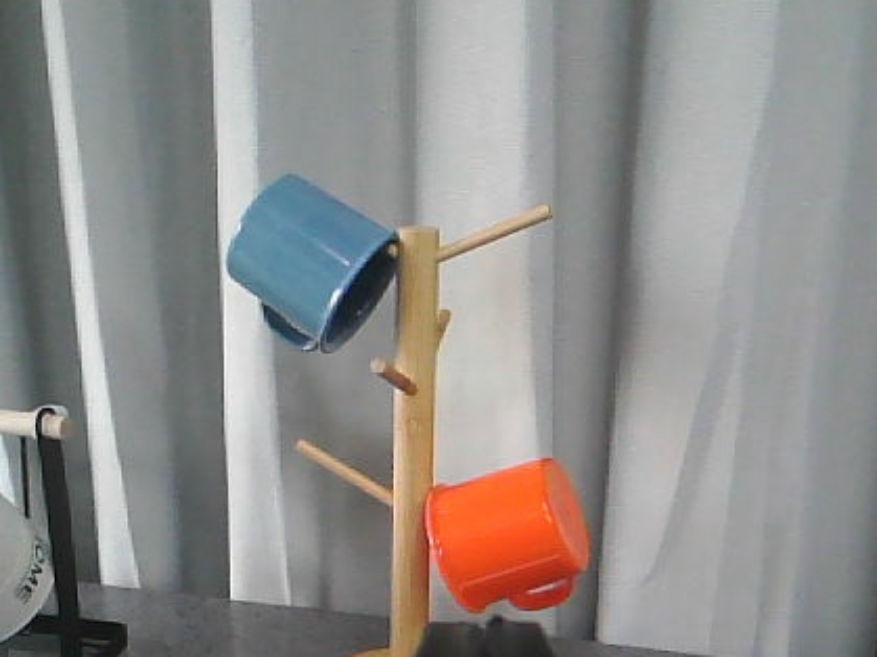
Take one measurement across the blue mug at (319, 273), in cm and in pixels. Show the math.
True size ≈ 7.9 cm
Edge pixels: (241, 228), (373, 305)
Size in pixels = √((373 - 241)² + (305 - 228)²) = 153 px
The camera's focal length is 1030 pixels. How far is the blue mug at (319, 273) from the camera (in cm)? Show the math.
Depth = focal length × true size / size in pixels = 1030 × 7.9 / 153 = 53.2 cm
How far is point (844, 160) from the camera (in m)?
0.592
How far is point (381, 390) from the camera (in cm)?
71.6
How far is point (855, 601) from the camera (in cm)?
69.1
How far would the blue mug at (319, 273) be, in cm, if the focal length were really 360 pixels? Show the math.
Depth = focal length × true size / size in pixels = 360 × 7.9 / 153 = 18.6 cm
